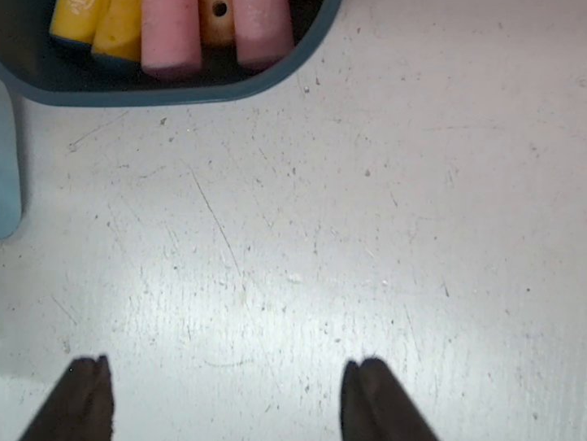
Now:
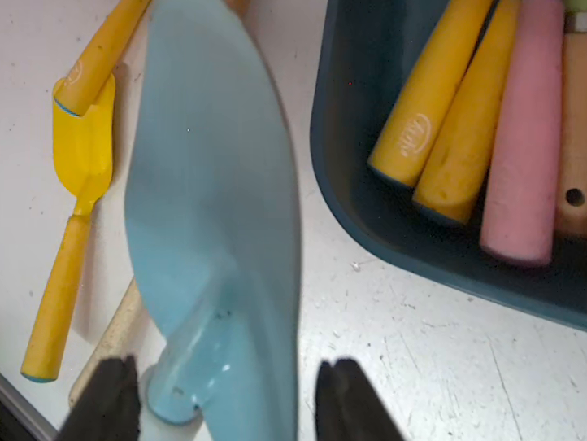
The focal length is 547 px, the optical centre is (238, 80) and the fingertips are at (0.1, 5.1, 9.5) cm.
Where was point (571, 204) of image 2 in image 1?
[218, 16]
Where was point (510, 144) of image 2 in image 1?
out of view
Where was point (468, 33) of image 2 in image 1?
out of view
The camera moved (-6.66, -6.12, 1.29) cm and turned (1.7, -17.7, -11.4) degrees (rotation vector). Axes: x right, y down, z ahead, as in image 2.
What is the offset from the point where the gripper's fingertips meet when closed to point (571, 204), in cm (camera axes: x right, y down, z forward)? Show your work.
In image 1: (218, 16)
Lens distortion: small
With the camera's turn undone = (218, 16) rotated by (-1.7, 17.7, 11.4) degrees = (402, 45)
Shift in x = 402 - 571 = -169 px
Pixels from centre = 402 - 238 = 164 px
Depth = (focal length * move right - pixels from centre * move ahead) / shift = (547 * (-6.66) - 164 * 1.29) / (-169) = (-3643.02 - 211.56) / (-169) = -3854.58 / (-169) = 22.8 cm
Right of the camera ≈ 13.9 cm
Down from the camera ≈ 4.8 cm
Offset = (right, down, depth) - fingertips = (13.9, 4.8, 22.8) - (0.1, 5.1, 9.5) = (13.8, -0.3, 13.3) cm
Would the fingertips close on that exact spot? no
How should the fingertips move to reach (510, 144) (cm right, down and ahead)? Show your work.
In image 1: out of view, so can't triangulate
Estimated depth ≈ 22.1 cm
Right of the camera ≈ 11.0 cm
Down from the camera ≈ 2.4 cm
Offset = (right, down, depth) - fingertips = (11.0, 2.4, 22.1) - (0.1, 5.1, 9.5) = (10.9, -2.7, 12.6) cm
Would the fingertips close on that exact spot? no
